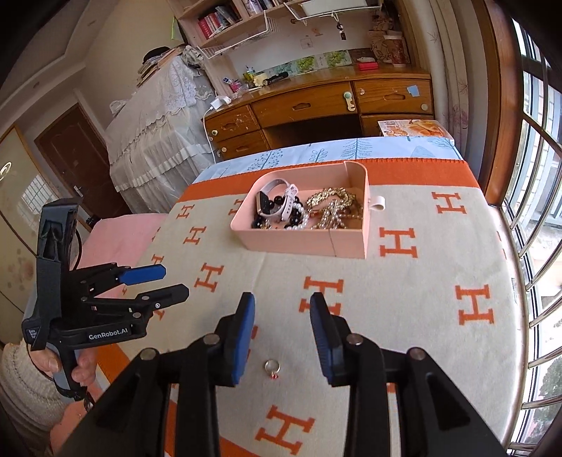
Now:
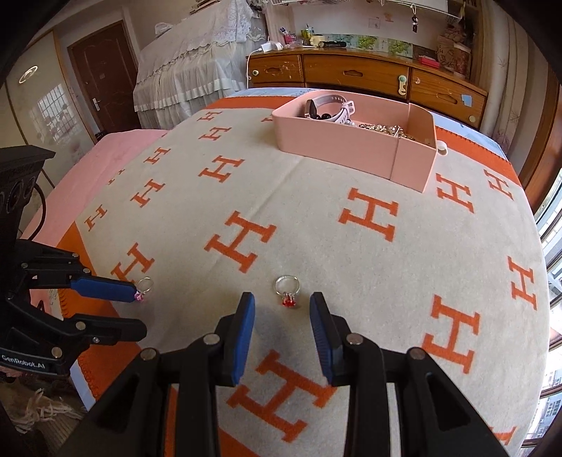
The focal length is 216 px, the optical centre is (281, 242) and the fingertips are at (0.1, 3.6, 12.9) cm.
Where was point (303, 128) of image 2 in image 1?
[257, 235]
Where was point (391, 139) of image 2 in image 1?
[324, 233]
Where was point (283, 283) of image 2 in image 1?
[269, 365]
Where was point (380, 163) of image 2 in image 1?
[324, 248]
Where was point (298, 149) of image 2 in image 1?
[260, 247]
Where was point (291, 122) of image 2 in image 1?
[246, 233]
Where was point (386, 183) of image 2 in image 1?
[333, 261]
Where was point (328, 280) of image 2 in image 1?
[297, 359]
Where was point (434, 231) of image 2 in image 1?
[375, 296]
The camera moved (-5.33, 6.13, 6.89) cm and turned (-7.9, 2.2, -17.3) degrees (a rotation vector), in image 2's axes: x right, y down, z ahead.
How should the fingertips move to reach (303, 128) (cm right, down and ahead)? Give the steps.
Match in image 1: (257, 235)
Lens distortion: too large to triangulate
Depth by eye ~ 19.6 cm
Right of the camera ~ 2.2 cm
Down from the camera ~ -11.5 cm
Offset = (right, down, depth) - fingertips = (2.2, -11.5, 19.6) - (0.1, 3.6, 12.9) = (2.1, -15.1, 6.7) cm
If I closed now, would that point be between the fingertips? no
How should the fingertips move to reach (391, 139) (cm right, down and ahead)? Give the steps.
Match in image 1: (324, 233)
Lens distortion: too large to triangulate
Depth by eye ~ 15.3 cm
Right of the camera ~ 9.5 cm
Down from the camera ~ -8.9 cm
Offset = (right, down, depth) - fingertips = (9.5, -8.9, 15.3) - (0.1, 3.6, 12.9) = (9.4, -12.5, 2.4) cm
If I closed now, would that point be between the fingertips? no
